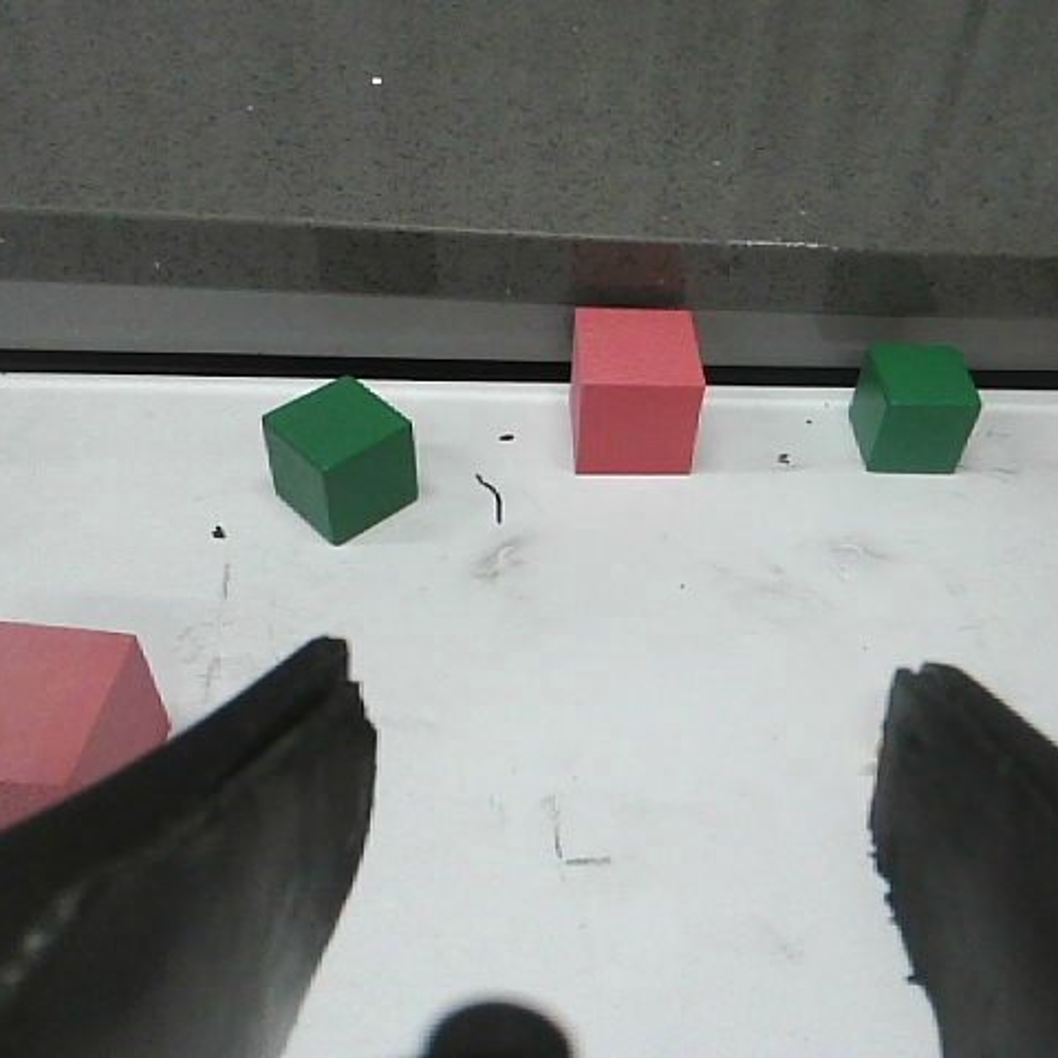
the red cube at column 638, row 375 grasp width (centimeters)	6
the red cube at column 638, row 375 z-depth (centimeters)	51
